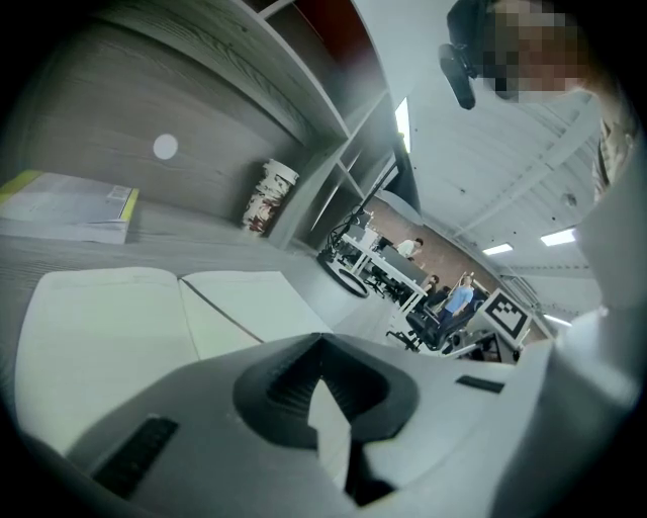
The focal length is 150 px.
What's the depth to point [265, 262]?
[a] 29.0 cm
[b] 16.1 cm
a
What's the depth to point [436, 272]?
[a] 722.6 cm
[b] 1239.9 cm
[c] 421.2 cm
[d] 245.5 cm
c
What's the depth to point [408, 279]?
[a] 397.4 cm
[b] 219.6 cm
b
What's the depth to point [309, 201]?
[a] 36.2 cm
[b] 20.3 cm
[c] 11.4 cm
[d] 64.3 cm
a
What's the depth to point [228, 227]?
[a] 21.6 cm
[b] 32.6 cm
b
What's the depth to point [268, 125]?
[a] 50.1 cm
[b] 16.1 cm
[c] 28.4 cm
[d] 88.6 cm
c
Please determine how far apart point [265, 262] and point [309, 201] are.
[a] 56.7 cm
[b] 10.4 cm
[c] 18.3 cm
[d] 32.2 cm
c
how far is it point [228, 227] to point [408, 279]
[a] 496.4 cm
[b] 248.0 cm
b
